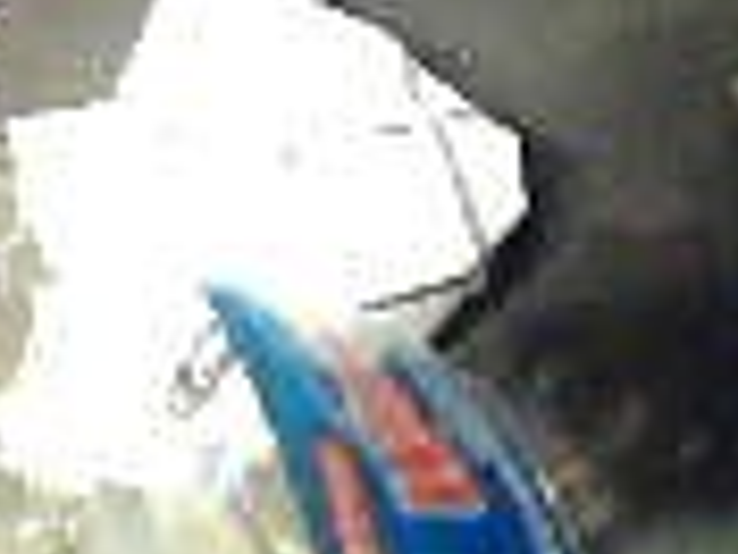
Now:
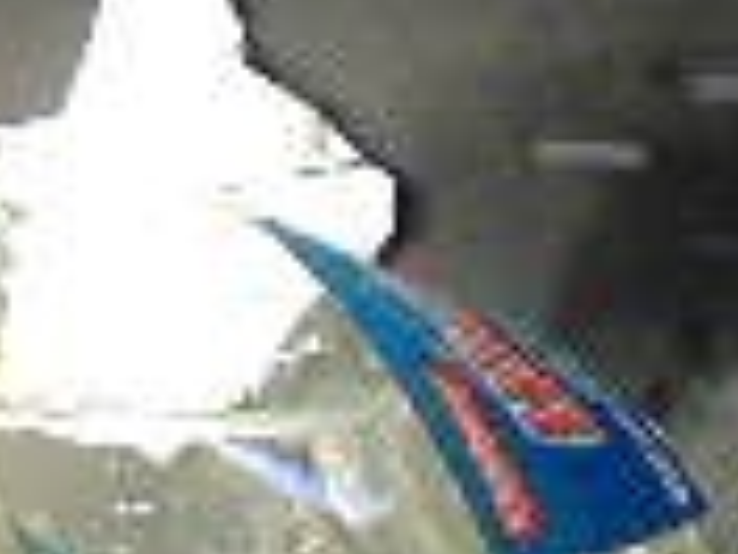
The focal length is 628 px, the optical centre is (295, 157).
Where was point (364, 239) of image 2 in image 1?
[478, 220]
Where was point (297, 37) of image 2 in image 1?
out of view
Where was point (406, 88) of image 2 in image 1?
[539, 21]
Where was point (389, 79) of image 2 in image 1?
[511, 7]
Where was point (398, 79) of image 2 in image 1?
[522, 6]
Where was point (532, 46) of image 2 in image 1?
out of view
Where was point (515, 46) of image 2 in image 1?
out of view
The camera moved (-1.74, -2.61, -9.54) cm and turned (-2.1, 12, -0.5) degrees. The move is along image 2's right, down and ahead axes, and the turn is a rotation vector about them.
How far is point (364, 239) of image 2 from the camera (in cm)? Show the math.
Same point in image 1: (478, 220)
Lens distortion: small
With the camera's turn undone = (478, 220) rotated by (2.1, -12, 0.5) degrees = (341, 196)
Parallax in y = 196 - 239 = -43 px
Pixels from centre = 196 - 157 = 39 px
Depth = (focal length · move down - pixels from centre · move ahead) / parallax = (628 · (-2.61) - 39 · (-9.54)) / (-43) = (-1639.08 - (-372.06)) / (-43) = -1267.02 / (-43) = 29.5 cm
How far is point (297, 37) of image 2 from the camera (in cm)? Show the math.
Same point in image 1: out of view, so can't triangulate
Depth ≈ 39.6 cm
